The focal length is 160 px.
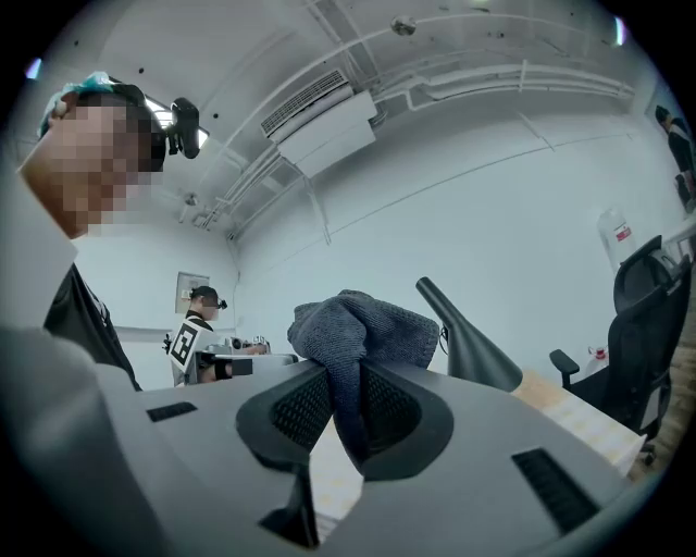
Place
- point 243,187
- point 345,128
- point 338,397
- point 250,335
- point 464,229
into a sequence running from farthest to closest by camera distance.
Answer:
point 250,335 → point 243,187 → point 345,128 → point 464,229 → point 338,397

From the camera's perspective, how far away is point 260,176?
1.74 metres

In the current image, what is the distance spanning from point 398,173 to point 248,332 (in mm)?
2691

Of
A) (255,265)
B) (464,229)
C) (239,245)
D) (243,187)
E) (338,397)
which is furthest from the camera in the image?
(239,245)

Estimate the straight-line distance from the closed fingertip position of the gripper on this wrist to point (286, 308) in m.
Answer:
1.83

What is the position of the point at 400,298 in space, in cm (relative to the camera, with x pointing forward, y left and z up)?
(122.8, -42.5, -17.4)

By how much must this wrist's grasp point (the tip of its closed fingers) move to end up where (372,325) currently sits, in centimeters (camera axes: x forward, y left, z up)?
(-0.3, -2.4, 2.1)

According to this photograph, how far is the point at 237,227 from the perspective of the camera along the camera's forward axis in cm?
239.9

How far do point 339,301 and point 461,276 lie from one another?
4.110 ft

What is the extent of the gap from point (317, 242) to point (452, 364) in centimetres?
165.6

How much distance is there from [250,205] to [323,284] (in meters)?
1.83

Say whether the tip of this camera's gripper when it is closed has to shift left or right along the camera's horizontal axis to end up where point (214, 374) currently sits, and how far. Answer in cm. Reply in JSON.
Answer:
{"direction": "left", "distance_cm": 16.8}

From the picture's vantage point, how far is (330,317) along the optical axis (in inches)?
3.92

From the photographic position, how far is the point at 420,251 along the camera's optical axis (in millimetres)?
1221

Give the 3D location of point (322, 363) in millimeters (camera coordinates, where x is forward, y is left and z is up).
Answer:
(89, 14, -51)

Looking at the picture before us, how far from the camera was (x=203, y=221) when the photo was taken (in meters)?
1.96

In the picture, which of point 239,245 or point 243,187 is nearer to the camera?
point 243,187

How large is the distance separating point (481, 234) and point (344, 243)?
46.47 inches

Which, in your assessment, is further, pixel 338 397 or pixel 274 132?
pixel 274 132

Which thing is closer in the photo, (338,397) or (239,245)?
(338,397)

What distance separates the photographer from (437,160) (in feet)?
4.14

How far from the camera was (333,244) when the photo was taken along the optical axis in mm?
1642

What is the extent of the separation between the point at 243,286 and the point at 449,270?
2652 mm

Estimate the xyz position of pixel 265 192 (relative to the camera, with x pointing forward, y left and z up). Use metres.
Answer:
(2.121, 1.171, 1.236)

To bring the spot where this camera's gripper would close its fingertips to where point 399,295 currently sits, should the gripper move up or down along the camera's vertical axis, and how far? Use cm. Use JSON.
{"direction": "down", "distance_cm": 9.7}

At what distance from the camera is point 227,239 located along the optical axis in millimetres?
2422

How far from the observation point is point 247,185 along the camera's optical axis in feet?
5.86
